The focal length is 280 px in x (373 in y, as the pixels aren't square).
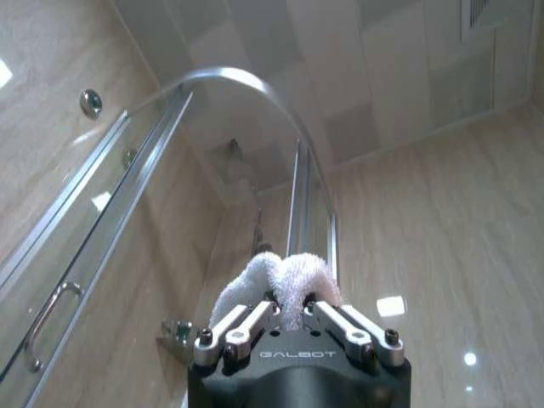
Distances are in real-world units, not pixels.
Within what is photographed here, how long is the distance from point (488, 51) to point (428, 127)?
0.357 m

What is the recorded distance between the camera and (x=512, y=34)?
1291 millimetres

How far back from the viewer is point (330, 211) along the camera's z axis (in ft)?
5.064

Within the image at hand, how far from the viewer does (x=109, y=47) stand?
4.475ft

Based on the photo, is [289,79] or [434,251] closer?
[434,251]

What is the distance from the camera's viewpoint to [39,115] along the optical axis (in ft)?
3.376

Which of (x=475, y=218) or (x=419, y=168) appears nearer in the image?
(x=475, y=218)

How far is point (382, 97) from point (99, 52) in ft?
4.704

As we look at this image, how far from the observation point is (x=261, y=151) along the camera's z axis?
173.4 centimetres

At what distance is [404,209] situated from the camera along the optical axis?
141.1cm

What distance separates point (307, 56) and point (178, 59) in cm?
71.8

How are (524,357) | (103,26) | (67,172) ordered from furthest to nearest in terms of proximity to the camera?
(103,26)
(67,172)
(524,357)

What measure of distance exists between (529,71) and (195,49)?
5.542ft

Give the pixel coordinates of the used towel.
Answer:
(276, 280)

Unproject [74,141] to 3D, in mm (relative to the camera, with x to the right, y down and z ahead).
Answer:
(-809, -185, 1120)

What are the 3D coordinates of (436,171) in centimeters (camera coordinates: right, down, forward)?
(85.5, -12.4, 144.8)

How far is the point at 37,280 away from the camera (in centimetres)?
93.5

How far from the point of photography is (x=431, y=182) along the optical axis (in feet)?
4.670
